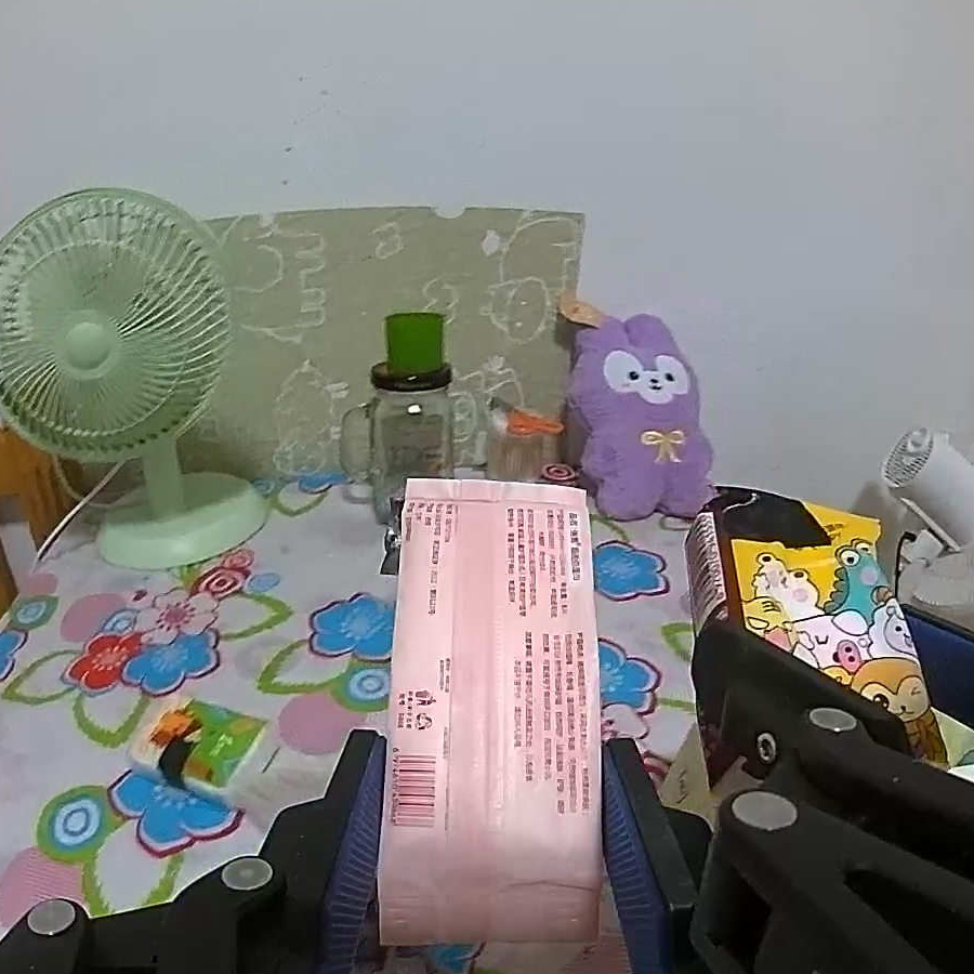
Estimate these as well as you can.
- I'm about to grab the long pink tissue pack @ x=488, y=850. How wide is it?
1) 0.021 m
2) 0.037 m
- 2
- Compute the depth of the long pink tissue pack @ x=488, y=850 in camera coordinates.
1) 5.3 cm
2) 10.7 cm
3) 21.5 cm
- 2
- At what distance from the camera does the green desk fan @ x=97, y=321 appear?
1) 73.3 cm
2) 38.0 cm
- 2
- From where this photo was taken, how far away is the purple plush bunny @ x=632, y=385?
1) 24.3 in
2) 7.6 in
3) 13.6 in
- 1
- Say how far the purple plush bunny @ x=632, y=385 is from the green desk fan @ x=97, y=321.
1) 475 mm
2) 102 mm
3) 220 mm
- 1
